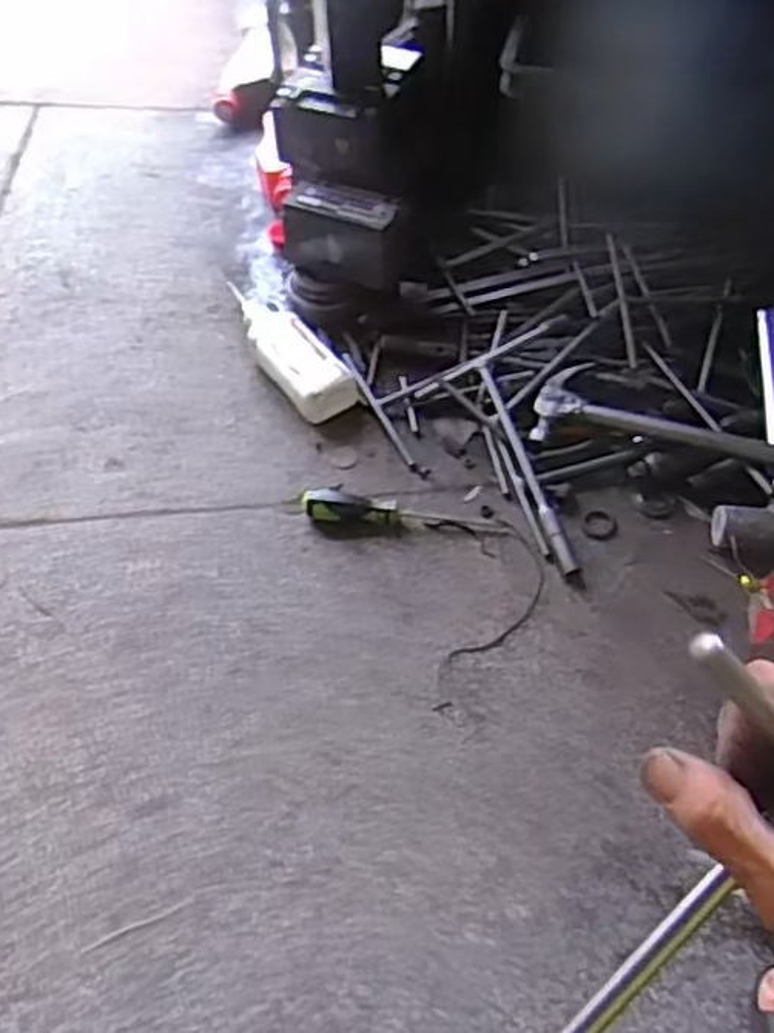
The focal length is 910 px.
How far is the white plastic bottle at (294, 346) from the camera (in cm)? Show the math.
Opposite edges: (230, 283), (341, 414)
True size across the line of sight ≈ 22.1 cm
Apparent size = √((341 − 230)² + (414 − 283)²) = 172 px
Distance = focal length × true size ÷ apparent size = 910 × 22.1 ÷ 172 = 116.9 cm
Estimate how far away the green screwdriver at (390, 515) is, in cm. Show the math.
Opposite edges: (304, 514), (504, 523)
True size across the line of sight ≈ 22.3 cm
Apparent size = √((504 − 304)² + (523 − 514)²) = 200 px
Distance = focal length × true size ÷ apparent size = 910 × 22.3 ÷ 200 = 101.5 cm
